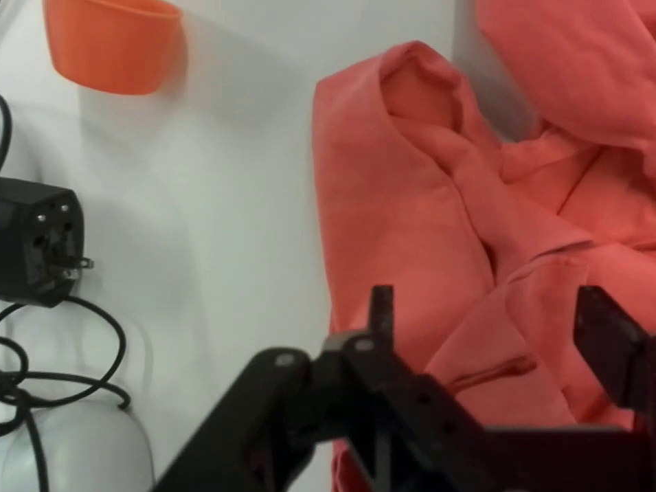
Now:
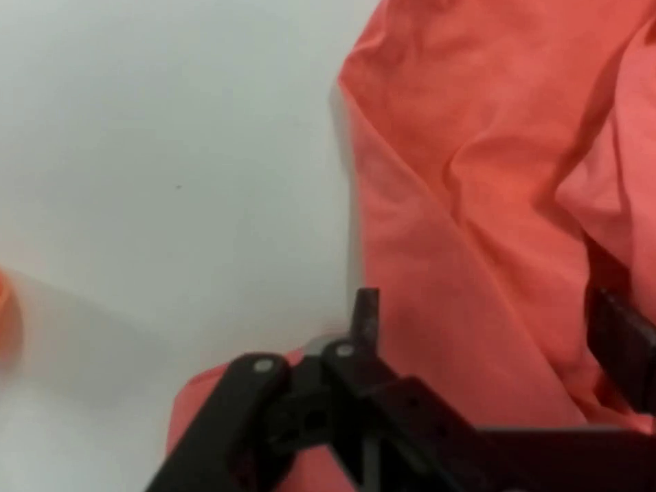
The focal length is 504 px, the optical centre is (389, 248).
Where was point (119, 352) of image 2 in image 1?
[263, 81]
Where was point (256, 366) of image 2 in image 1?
on the gripper
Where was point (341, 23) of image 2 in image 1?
out of view
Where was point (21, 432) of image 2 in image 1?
[183, 151]
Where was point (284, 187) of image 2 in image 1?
out of view
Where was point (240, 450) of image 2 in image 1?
on the gripper
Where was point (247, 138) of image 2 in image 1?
out of view
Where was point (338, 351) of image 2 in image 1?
on the gripper
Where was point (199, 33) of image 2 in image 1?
out of view
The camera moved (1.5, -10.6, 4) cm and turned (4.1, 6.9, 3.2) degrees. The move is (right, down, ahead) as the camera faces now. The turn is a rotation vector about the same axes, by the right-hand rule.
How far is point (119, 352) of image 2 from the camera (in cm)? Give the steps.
Match in image 1: (263, 81)
Lens distortion: small
With the camera's turn undone = (263, 81) rotated by (-4.1, -6.9, -3.2) degrees = (191, 124)
Disparity in y = 124 - 352 = -228 px
Pixels from centre = 124 - 248 = -124 px
Depth = (focal length * move down - pixels from centre * move ahead) / disparity = (504 * (-10.6) - (-124) * 4) / (-228) = (-5342.4 - (-496)) / (-228) = -4846.4 / (-228) = 21.3 cm
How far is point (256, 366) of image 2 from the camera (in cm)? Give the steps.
Match in image 1: it moves with the camera, so can't triangulate
Depth by eye ≈ 11.2 cm
